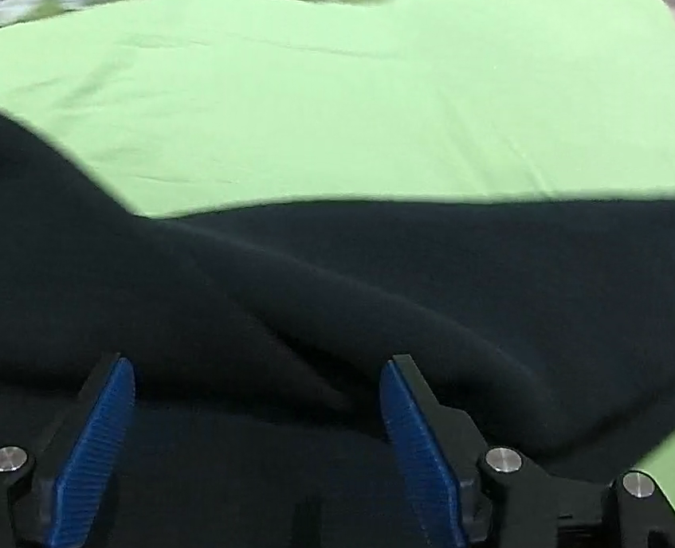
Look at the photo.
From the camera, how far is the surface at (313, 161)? 10.7 in
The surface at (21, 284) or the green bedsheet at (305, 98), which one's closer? the surface at (21, 284)
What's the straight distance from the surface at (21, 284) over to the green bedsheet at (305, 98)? 8.7 in
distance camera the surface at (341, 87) 12.4 in
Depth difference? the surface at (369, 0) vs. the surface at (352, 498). 9.7 in
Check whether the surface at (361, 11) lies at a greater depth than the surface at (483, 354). yes
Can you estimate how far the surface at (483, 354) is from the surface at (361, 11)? 13.4 in
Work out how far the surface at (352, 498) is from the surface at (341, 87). 10.1 in
